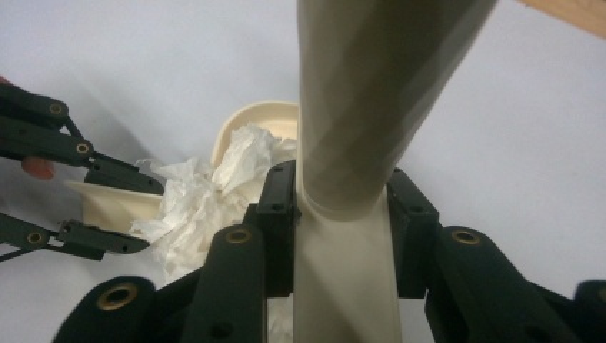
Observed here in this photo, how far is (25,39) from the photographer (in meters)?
0.27

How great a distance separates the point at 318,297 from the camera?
76mm

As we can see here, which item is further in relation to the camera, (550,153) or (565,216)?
(550,153)

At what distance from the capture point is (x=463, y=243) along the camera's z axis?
0.07 metres

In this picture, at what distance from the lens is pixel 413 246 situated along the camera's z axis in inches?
3.08

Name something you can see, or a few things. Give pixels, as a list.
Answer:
- cream tube (370, 92)

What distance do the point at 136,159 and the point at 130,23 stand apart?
0.15m

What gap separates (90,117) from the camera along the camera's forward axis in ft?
0.77

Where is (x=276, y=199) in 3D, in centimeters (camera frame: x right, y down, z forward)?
(-0.7, 0.7, 8.5)

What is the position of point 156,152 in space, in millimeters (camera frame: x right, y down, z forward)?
(-104, -14, 221)

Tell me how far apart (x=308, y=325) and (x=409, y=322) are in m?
0.13

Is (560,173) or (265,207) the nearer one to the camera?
(265,207)

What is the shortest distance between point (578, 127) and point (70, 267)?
362 millimetres

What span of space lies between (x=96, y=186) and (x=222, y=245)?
14.4 cm

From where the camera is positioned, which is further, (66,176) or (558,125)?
(558,125)

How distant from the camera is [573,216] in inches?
7.90

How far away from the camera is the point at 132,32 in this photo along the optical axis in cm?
27.7

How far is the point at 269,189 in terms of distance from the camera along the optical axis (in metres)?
0.09
